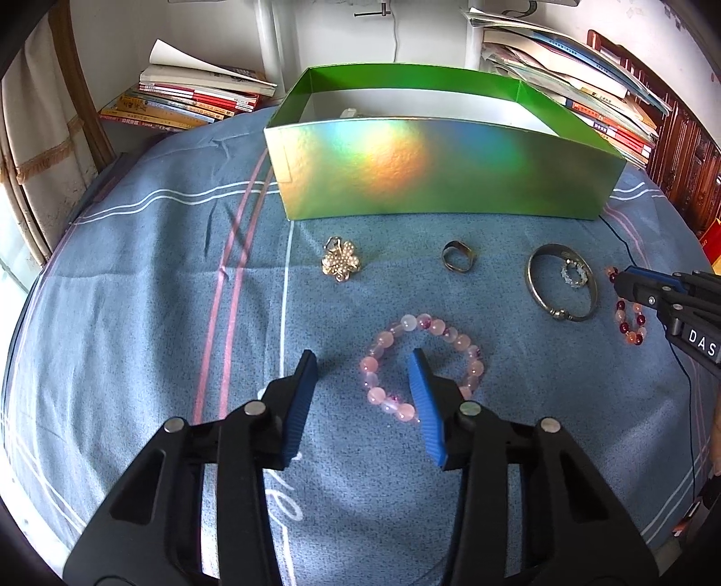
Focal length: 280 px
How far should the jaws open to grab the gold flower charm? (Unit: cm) Just about 2.2 cm.
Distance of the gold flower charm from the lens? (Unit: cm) It's roughly 15.2 cm from the lens.
